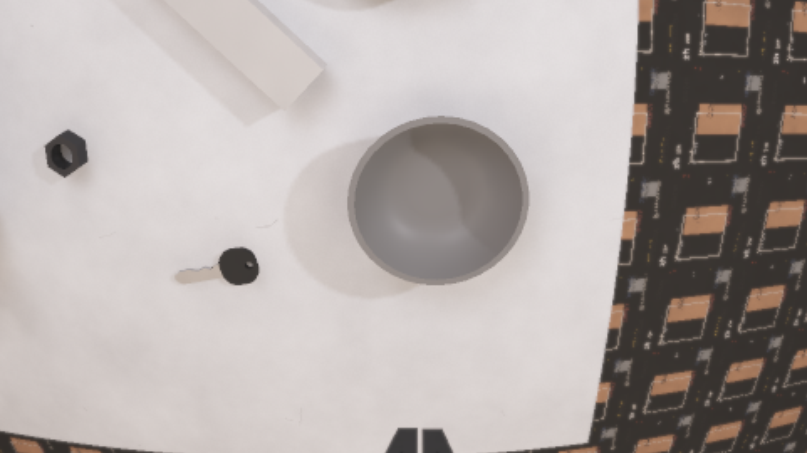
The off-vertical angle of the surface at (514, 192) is 28°.
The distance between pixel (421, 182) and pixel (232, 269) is 0.105 m.
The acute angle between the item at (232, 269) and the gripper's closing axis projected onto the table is 12°.
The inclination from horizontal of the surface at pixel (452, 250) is 52°.
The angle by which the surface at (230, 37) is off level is 0°.
